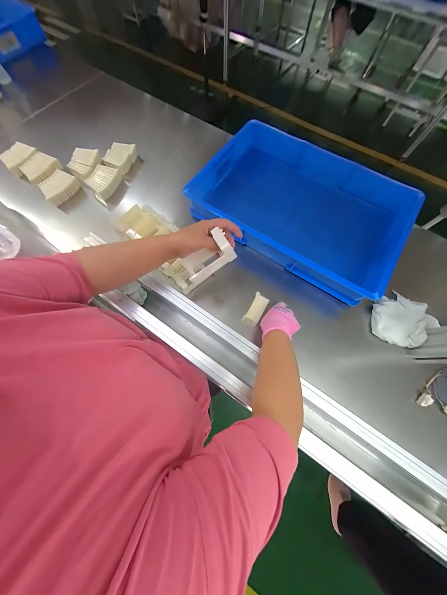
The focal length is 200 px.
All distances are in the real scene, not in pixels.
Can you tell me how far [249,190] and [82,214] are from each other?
1.923ft

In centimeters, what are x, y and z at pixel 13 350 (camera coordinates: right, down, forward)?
(-19.3, 4.9, 18.1)

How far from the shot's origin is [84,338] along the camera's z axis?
9.25 inches

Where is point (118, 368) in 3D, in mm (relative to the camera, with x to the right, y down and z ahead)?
(-126, 85, 237)

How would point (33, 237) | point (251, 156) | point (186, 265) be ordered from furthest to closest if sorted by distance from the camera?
point (251, 156), point (33, 237), point (186, 265)

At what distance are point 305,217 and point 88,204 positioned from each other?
2.609 ft

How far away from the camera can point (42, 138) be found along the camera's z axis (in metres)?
0.979

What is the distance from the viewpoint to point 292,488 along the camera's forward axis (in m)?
1.054

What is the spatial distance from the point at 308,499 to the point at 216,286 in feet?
4.141

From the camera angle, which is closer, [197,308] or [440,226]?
[197,308]

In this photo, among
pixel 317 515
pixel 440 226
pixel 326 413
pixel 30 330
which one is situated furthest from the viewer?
pixel 317 515

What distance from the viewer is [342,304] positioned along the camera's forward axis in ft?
1.936

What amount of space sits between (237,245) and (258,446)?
1.702ft

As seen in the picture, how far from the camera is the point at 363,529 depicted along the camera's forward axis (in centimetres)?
83.2

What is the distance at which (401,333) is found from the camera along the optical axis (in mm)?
523

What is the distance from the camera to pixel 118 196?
693 mm

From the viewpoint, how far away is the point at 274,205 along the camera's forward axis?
77.4 cm

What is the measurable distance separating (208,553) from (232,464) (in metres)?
0.060

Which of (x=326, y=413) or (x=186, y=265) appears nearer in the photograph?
(x=186, y=265)

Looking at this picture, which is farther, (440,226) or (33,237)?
(440,226)

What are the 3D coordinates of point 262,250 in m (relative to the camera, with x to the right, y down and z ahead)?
(0.119, -0.143, 0.604)

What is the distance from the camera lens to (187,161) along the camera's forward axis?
2.832 feet

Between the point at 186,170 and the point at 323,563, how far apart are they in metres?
1.995
